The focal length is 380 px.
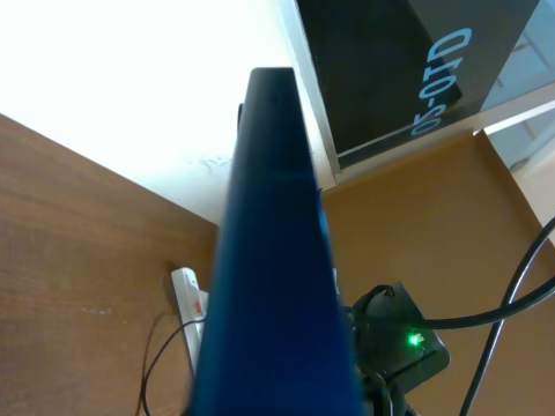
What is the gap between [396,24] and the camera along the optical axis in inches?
24.40

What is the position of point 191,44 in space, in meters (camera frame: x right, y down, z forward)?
(-0.107, -0.203, 0.463)

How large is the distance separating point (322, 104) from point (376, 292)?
1.726 feet

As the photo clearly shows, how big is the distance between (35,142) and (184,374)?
421 millimetres

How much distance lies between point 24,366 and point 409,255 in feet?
2.926

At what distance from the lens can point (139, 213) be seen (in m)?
0.684

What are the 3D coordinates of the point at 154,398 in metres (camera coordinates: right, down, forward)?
(-0.173, 0.268, 0.523)

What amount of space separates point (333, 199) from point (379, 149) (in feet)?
0.641

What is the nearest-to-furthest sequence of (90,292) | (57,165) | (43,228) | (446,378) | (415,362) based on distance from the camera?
(415,362), (43,228), (90,292), (57,165), (446,378)

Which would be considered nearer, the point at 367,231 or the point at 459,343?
the point at 459,343

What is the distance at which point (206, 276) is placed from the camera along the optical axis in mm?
872

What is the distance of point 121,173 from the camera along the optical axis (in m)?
0.672

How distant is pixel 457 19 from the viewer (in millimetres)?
660

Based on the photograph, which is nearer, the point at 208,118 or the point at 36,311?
the point at 36,311

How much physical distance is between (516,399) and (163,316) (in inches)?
32.65

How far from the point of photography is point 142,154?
2.108ft

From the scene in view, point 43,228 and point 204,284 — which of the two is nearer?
point 43,228

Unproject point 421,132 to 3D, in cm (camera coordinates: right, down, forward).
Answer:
(41.0, -21.6, 106.8)

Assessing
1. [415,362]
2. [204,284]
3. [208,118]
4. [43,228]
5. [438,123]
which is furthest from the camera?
[438,123]

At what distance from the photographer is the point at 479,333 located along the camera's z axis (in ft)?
3.023

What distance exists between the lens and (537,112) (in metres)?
1.083

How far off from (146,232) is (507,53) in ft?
2.808

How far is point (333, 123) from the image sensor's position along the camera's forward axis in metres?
0.851
